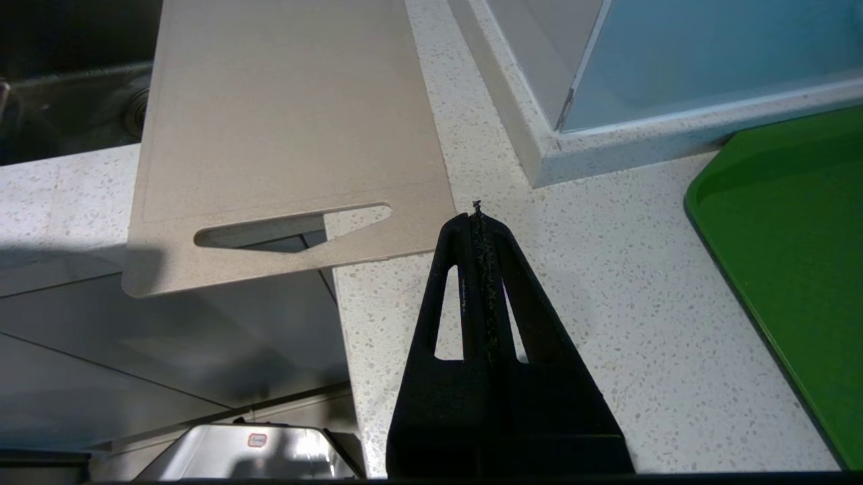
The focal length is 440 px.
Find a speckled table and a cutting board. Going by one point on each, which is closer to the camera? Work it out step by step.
Speckled table: pixel (607, 304), depth: about 32.3 cm
Cutting board: pixel (282, 134), depth: about 38.6 cm
Compare the depths: 32.3 < 38.6
Closer to the camera: speckled table
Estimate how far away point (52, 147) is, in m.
0.643
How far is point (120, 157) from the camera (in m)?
0.376
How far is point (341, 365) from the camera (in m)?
0.916
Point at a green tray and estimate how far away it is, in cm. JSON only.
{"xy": [789, 236], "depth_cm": 35.8}
